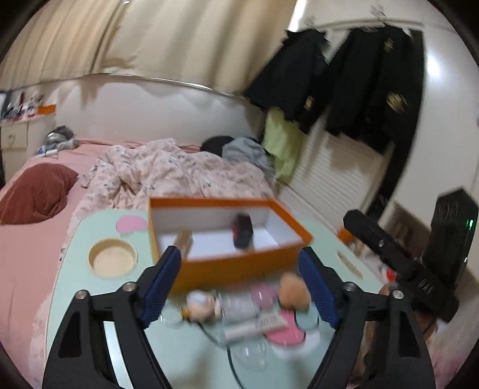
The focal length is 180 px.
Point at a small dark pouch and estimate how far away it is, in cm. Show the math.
Position in the image: (243, 232)
Endpoints: (232, 232), (253, 231)
Size in pixels = √((253 − 232)² + (232 − 231)²) = 21 px
True size ≈ 3.8 cm
Distance = focal length × true size / size in pixels = 180 × 3.8 / 21 = 32.6 cm
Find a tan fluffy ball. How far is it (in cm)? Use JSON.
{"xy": [294, 292], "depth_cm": 21.8}
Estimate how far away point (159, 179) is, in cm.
66.6
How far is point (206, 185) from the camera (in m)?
0.881
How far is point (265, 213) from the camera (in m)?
0.384
